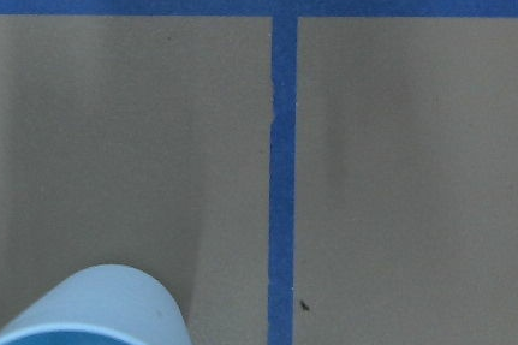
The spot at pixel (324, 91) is 0.000 m above the work surface.
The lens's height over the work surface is 0.217 m.
